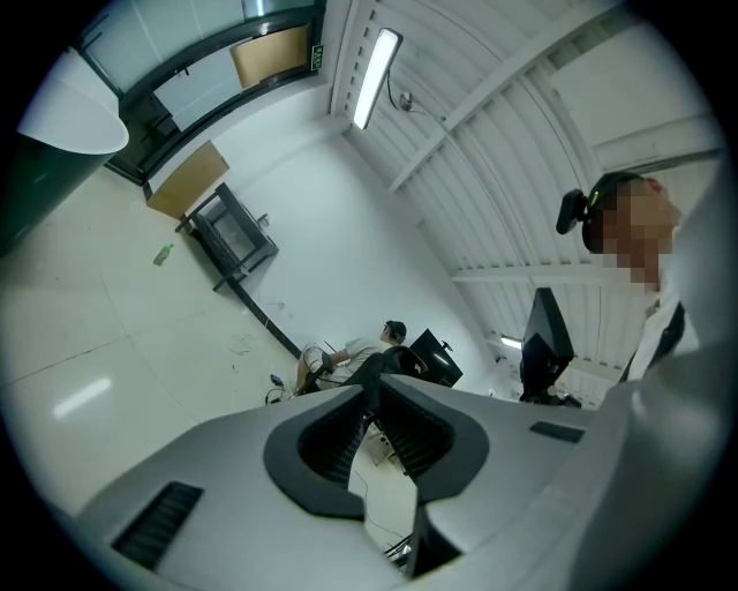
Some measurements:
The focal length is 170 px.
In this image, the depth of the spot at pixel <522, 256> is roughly 1.65 m.
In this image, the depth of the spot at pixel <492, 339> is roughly 3.12 m.
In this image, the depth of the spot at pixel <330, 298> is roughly 2.37 m.
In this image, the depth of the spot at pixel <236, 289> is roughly 2.02 m.
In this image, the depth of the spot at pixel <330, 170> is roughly 2.22 m.
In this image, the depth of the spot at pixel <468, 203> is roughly 1.83 m.
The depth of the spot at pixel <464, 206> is 1.90 m.
